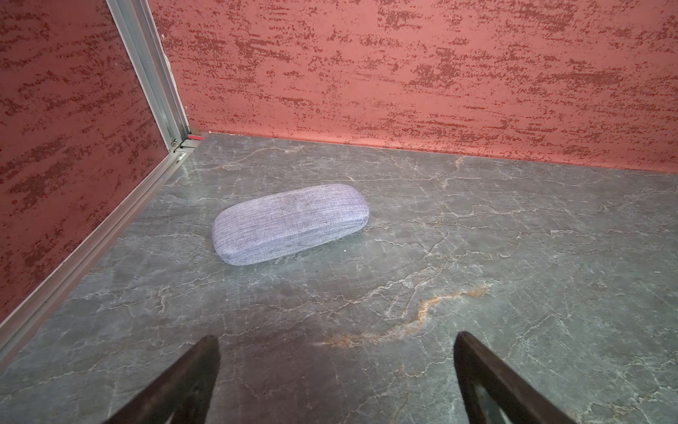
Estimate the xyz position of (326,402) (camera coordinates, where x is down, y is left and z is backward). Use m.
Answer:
(0.122, 0.007, -0.162)

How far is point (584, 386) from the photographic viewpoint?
0.593ft

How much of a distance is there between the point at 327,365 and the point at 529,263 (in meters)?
0.24

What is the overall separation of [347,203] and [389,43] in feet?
0.80

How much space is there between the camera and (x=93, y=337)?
0.586 feet

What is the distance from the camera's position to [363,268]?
0.784ft

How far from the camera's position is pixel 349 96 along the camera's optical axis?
0.39 metres

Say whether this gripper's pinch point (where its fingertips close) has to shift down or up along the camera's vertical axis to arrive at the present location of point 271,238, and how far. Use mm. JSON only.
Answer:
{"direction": "up", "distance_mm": 27}

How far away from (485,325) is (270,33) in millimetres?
421

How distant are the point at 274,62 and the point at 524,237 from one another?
1.342 feet

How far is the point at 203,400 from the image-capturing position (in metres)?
0.09

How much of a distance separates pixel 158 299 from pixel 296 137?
318 millimetres

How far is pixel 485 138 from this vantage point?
0.43m

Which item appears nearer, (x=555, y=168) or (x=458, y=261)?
(x=458, y=261)

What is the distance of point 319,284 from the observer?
0.22 m

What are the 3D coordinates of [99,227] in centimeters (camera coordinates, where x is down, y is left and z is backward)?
(2.1, 31.1, -31.2)

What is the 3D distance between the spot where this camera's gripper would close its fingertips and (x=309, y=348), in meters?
0.10

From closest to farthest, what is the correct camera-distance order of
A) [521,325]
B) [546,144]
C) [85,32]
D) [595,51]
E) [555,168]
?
[521,325], [85,32], [595,51], [555,168], [546,144]

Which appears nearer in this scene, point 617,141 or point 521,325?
point 521,325

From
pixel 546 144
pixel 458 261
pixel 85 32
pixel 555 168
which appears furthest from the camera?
pixel 546 144

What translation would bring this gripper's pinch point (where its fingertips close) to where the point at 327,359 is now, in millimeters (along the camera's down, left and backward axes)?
(55, 7, -85)

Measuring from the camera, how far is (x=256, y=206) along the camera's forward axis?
0.767 feet

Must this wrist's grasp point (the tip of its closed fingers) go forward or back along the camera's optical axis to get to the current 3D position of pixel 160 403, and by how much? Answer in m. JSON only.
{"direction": "back", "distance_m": 0.030}

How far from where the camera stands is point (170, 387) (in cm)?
6.9

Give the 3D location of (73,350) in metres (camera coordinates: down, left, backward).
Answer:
(0.095, 0.190, -0.172)

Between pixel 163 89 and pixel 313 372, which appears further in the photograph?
pixel 163 89

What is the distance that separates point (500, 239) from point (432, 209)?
0.266 ft
